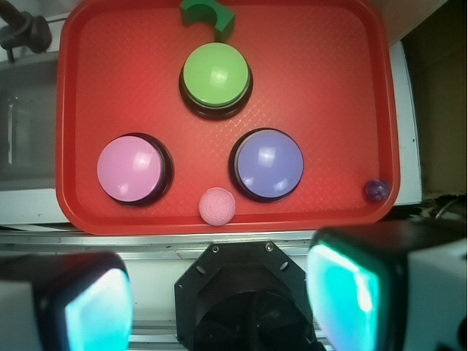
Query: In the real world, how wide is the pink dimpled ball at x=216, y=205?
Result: About 4 centimetres.
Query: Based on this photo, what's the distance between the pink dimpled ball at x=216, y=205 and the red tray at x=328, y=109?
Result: About 18 centimetres, straight-line.
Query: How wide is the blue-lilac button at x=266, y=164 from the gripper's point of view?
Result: I'd put it at 8 centimetres.
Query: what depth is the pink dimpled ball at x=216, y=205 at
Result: Estimated at 26 centimetres.
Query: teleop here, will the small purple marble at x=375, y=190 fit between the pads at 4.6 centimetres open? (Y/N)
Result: Y
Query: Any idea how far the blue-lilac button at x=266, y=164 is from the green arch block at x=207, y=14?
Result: About 20 centimetres, straight-line.
